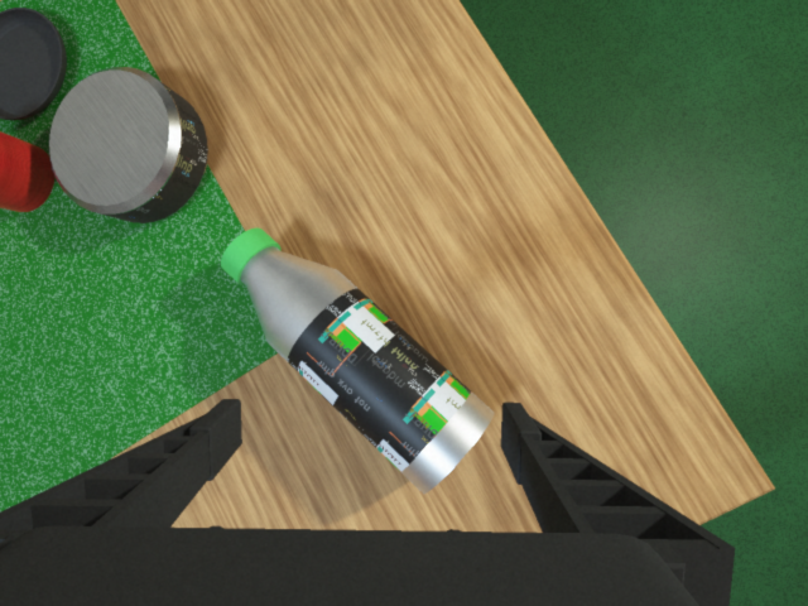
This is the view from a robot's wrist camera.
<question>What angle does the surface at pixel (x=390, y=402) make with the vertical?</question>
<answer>roughly 87 deg</answer>
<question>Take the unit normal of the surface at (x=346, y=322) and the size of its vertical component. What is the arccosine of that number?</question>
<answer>roughly 32 deg</answer>
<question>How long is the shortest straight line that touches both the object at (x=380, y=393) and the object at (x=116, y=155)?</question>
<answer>roughly 58 mm</answer>
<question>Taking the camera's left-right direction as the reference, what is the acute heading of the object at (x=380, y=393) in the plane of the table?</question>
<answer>roughly 42 deg</answer>
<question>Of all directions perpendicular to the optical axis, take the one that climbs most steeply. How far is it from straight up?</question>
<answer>roughly 79 deg</answer>
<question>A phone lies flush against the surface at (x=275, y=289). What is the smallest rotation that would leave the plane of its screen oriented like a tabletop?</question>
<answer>roughly 24 deg</answer>
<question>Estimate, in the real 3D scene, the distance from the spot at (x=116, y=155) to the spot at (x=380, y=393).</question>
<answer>roughly 200 mm</answer>
